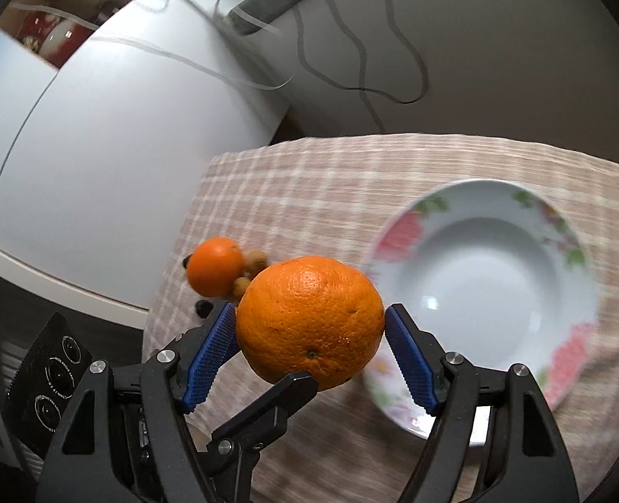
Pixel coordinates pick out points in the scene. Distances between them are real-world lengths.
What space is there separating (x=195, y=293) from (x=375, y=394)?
0.285m

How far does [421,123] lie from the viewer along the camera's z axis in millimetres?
508

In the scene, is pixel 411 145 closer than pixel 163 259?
Yes

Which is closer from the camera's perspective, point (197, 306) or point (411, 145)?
point (411, 145)

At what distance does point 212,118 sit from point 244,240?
1.109 feet

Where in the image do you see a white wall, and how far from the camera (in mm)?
(100, 145), 301 mm

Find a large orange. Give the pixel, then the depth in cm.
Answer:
[310,322], 10.1 cm

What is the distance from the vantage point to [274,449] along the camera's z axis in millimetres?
190

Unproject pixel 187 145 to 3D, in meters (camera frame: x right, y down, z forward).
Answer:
(-0.250, -0.215, 0.443)

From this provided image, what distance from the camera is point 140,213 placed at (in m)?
0.397

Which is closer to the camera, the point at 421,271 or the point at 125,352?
the point at 421,271

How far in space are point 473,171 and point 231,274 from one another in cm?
26.6

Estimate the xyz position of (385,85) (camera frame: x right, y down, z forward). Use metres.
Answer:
(0.163, -0.350, 0.436)

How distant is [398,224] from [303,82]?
0.516m

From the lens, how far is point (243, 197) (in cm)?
35.2

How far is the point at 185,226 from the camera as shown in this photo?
0.427m

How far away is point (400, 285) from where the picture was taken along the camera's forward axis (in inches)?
6.97

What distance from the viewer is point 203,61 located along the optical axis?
405 millimetres

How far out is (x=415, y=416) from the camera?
0.127m

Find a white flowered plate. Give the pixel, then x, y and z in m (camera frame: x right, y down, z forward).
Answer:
(483,269), at (0.128, 0.014, 0.155)
